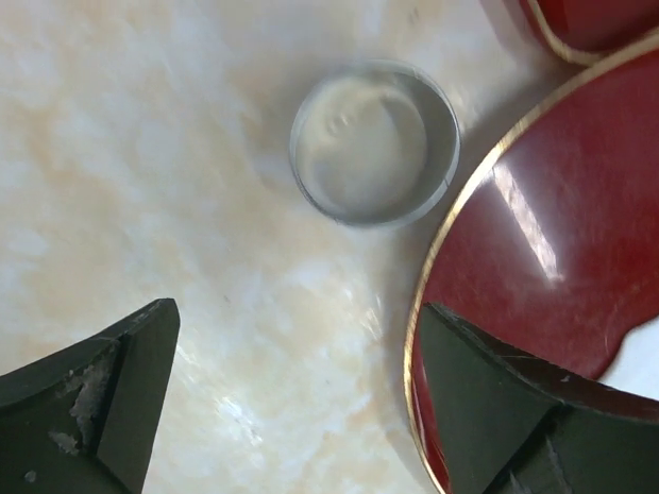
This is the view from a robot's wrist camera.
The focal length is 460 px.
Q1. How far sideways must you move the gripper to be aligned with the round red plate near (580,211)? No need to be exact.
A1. Right: 15 centimeters

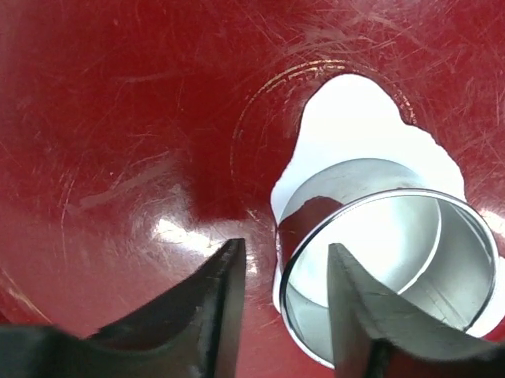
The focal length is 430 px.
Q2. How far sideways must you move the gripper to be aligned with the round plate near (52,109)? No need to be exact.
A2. Left: 8 centimeters

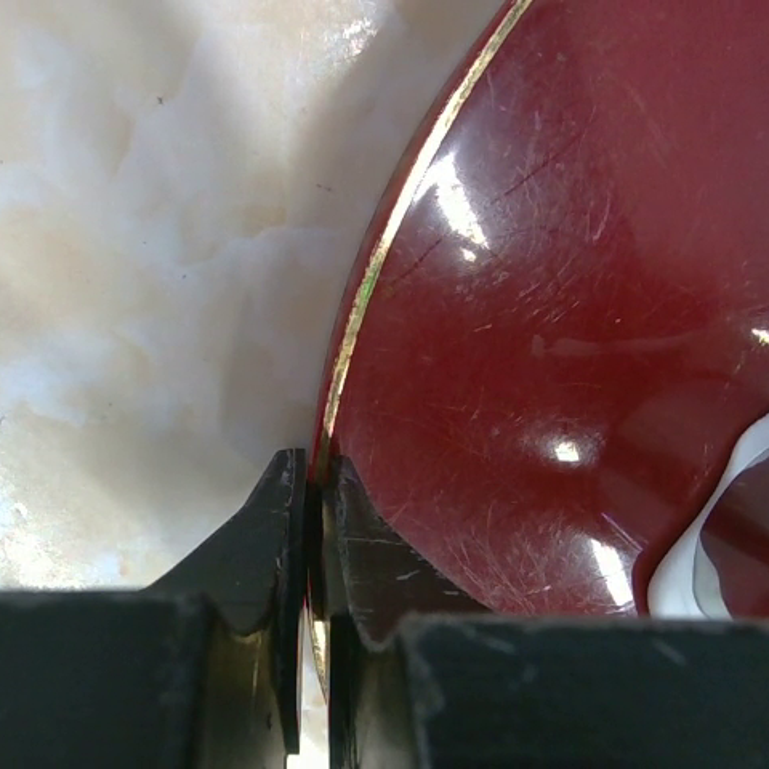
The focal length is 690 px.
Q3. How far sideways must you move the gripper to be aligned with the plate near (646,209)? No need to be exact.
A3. Right: 7 centimeters

